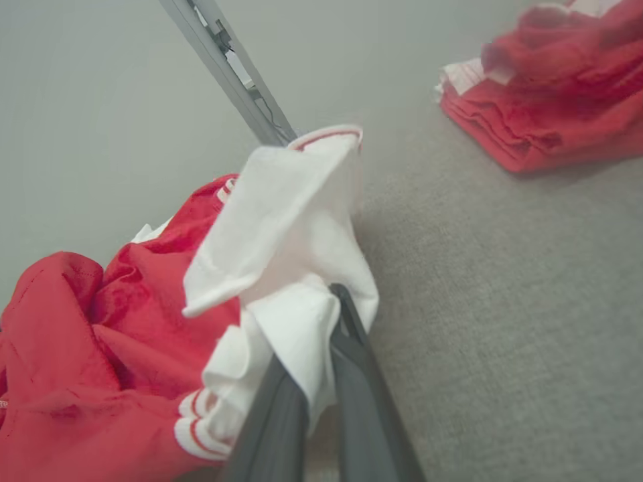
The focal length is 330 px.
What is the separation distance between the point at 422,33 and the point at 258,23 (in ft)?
0.947

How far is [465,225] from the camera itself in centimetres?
15.7

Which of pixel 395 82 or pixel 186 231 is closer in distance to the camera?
pixel 186 231

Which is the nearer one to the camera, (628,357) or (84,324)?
(628,357)

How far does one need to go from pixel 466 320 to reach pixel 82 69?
28.59 inches

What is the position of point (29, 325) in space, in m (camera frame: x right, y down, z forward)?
(-0.184, 0.054, 0.201)

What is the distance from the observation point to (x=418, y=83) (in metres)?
0.319

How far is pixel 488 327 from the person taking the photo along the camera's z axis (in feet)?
0.401

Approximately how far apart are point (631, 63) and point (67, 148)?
825 mm

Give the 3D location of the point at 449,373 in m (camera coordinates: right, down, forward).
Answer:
(0.046, 0.048, 0.119)

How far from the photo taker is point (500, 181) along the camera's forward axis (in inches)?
6.51

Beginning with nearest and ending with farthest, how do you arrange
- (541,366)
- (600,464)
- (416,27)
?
(600,464) → (541,366) → (416,27)

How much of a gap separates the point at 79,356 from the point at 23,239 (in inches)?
32.43

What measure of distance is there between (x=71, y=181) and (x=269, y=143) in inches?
16.95

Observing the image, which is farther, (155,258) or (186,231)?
(186,231)

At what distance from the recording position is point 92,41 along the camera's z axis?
1.770 feet

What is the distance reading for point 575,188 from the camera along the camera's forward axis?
0.467ft

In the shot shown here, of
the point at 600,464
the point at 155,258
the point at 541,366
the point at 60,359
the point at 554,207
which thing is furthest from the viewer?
the point at 155,258

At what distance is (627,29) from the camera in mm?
143

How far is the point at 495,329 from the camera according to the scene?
12.0 centimetres

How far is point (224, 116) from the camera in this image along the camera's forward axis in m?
0.639

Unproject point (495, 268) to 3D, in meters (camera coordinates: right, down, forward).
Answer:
(0.071, 0.012, 0.136)

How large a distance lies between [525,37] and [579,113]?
2.24 inches
